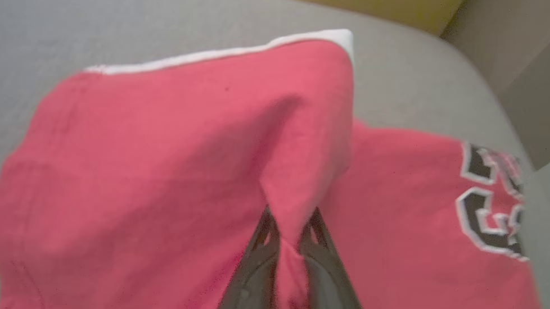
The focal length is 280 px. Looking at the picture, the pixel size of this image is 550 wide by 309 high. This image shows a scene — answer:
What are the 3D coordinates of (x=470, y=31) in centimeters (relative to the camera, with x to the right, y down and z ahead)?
(33.4, -21.1, 47.6)

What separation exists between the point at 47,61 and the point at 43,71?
11mm

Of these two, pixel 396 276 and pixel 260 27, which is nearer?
pixel 396 276

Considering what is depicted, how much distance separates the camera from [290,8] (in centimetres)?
35.7

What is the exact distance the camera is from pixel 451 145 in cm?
18.9

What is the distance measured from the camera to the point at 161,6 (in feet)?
0.994

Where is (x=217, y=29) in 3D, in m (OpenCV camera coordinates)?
(-0.056, -0.123, 0.292)

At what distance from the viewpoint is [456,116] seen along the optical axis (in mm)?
282

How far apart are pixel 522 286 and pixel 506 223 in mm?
42

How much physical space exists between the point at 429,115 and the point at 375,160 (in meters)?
0.134

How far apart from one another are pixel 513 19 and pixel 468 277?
43.4 centimetres

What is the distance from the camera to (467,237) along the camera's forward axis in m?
0.162

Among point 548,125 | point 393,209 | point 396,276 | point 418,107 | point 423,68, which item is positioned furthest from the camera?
point 548,125

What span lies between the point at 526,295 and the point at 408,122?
0.161 metres

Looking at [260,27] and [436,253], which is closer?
[436,253]

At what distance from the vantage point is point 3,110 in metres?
0.196

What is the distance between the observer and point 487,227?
16.8cm

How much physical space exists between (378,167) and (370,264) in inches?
2.48

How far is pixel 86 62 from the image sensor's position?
23.3 cm

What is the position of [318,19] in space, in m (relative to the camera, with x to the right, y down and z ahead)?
(0.053, -0.162, 0.351)

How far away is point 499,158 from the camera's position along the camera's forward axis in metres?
0.201

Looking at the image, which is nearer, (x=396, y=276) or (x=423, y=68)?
(x=396, y=276)

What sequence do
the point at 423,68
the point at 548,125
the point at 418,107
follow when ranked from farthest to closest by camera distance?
the point at 548,125 > the point at 423,68 > the point at 418,107
